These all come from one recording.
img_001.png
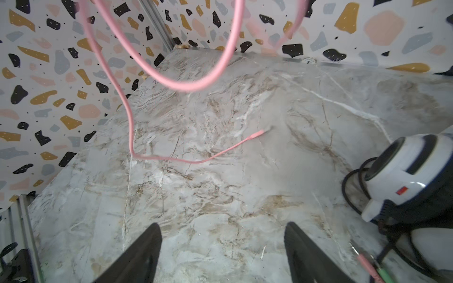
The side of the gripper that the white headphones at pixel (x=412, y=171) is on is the right.
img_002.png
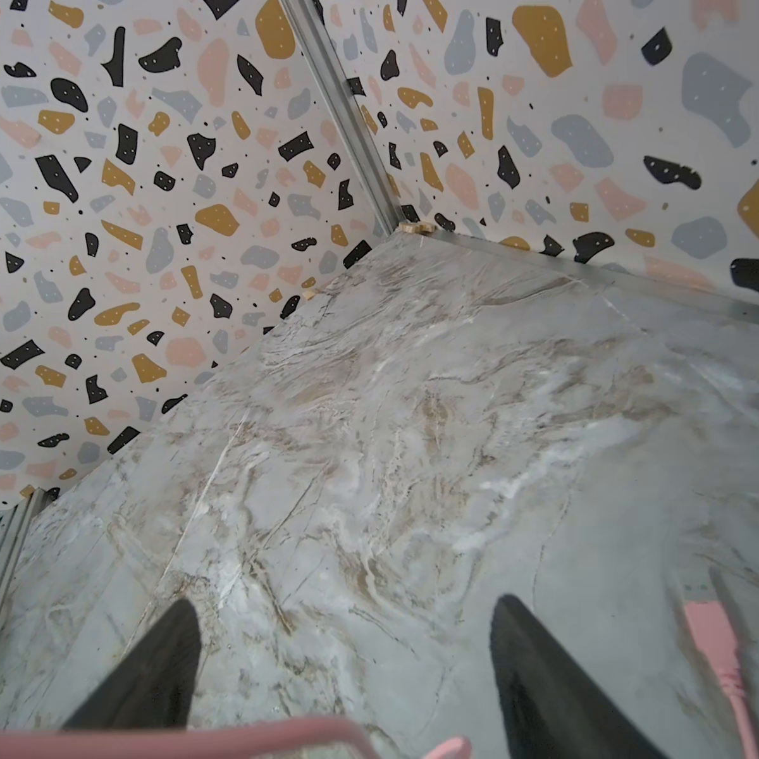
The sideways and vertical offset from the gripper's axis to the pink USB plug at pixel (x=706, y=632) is 16.8 centimeters to the right and 9.9 centimeters down.
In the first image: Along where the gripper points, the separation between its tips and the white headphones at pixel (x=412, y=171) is 6.8 centimeters.
